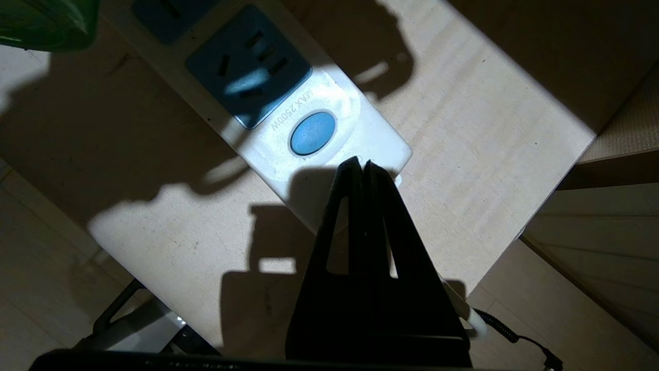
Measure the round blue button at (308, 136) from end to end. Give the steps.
True span ≈ 2.3 cm
Edges: (293, 152), (331, 114)
Apparent span = √((331 − 293)² + (152 − 114)²) = 54 px
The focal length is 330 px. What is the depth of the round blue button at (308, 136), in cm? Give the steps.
Depth = focal length × true span / apparent span = 330 × 2.3 / 54 = 14.1 cm
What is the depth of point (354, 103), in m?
0.141
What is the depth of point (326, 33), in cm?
16.4
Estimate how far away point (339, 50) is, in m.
0.165
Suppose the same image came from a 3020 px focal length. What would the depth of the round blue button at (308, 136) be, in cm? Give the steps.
Depth = focal length × true span / apparent span = 3020 × 2.3 / 54 = 128.6 cm
